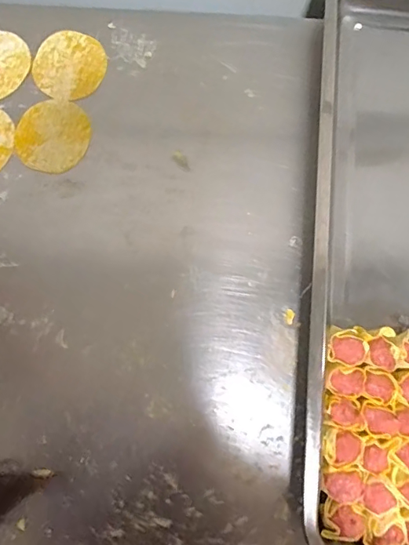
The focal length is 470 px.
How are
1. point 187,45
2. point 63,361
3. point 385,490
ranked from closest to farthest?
point 385,490, point 63,361, point 187,45

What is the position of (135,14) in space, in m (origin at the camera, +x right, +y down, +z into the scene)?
(-0.082, -0.309, 0.537)

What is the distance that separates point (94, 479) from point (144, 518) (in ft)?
0.19

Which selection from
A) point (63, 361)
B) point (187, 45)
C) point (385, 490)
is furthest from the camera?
point (187, 45)

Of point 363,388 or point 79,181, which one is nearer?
point 363,388

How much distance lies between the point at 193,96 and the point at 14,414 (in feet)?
1.25

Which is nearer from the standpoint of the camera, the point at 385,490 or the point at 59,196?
the point at 385,490

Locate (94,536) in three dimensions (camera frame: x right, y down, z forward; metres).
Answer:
(-0.100, 0.239, 0.448)

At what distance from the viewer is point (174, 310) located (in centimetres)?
48.0

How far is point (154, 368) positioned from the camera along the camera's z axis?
0.47 meters

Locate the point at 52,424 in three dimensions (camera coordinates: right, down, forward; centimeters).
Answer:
(-14.7, 14.6, 46.7)

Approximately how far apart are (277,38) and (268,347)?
35.1cm

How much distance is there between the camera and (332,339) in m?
0.45

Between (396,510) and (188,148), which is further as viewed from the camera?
(188,148)

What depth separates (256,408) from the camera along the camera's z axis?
18.48 inches

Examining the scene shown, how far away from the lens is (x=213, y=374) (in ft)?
1.55

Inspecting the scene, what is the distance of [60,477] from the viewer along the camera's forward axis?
45.6cm

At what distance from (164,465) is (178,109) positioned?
36.5cm

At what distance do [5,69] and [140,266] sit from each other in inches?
10.89

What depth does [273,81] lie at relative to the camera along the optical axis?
1.709ft

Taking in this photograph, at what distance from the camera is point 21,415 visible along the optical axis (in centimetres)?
46.8

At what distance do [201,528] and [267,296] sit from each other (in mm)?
220

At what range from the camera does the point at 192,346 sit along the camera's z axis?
474 millimetres
